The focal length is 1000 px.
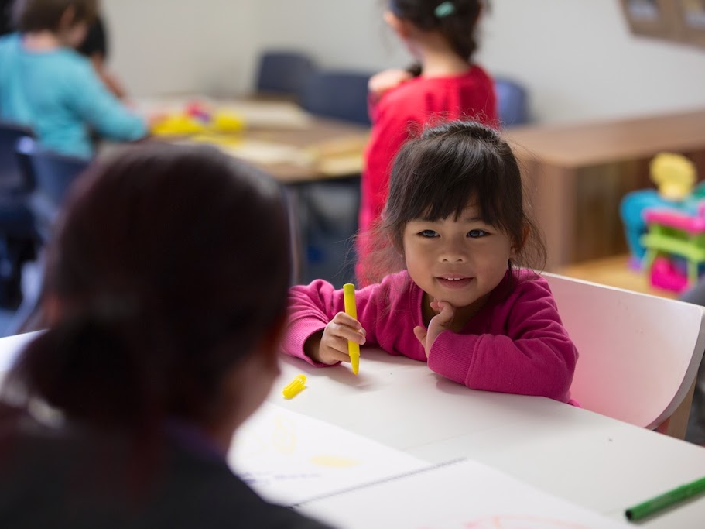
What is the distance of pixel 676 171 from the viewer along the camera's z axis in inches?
111

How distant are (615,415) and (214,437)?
995 mm

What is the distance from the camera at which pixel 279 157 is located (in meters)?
3.38

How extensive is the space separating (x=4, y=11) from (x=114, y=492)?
4666 millimetres

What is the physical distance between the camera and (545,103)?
465 centimetres

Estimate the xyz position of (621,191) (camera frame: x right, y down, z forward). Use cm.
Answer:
(80, -22, 296)

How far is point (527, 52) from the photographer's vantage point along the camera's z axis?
15.4 feet

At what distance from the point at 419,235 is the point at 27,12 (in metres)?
2.36

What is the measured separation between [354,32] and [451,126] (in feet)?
14.7

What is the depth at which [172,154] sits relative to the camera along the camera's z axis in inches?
26.3

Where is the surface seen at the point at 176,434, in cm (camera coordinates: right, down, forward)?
(-11, 11, 63)

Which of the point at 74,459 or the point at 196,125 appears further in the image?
the point at 196,125

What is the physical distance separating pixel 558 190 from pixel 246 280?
90.0 inches

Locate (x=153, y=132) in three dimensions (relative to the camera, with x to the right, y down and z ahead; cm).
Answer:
(-72, -48, 366)

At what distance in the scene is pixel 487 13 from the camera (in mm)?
2464

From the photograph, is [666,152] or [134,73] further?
[134,73]

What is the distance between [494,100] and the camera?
243 centimetres

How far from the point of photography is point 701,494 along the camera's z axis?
103cm

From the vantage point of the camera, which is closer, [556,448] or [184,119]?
[556,448]

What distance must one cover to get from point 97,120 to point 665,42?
7.29 ft

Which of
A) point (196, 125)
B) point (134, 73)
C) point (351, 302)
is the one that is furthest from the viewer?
point (134, 73)

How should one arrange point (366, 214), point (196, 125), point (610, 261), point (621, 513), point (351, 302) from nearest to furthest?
point (621, 513), point (351, 302), point (366, 214), point (610, 261), point (196, 125)

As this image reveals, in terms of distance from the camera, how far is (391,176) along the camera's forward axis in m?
1.48
